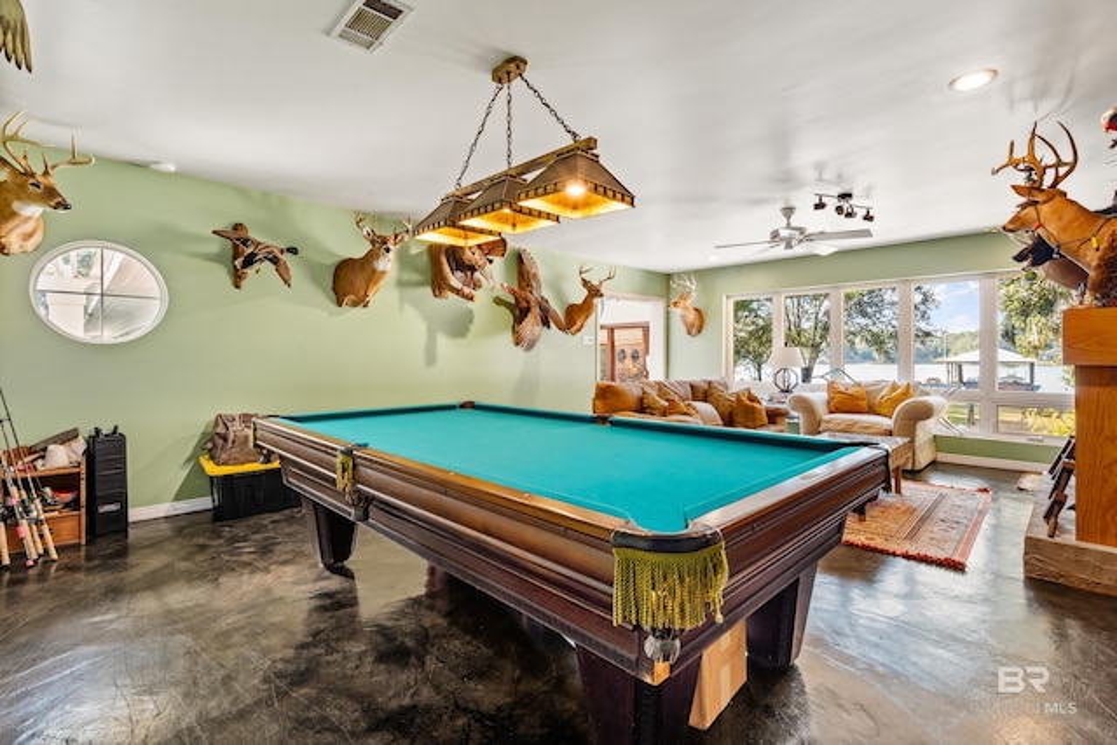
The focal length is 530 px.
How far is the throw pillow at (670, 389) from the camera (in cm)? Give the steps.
Opposite edges: (654, 382), (690, 400)
Physical size: about 43.3 cm
Size in the image = sqrt((690 - 654)^2 + (400 - 382)^2) = 40 px
Depth = focal length * physical size / size in the image = 530 * 43.3 / 40 = 573.7 cm
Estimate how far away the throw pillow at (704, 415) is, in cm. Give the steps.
Opposite edges: (693, 401), (719, 426)
Physical size: about 37.4 cm
Size in the image = sqrt((719 - 693)^2 + (426 - 401)^2) = 36 px
Depth = focal length * physical size / size in the image = 530 * 37.4 / 36 = 550.6 cm
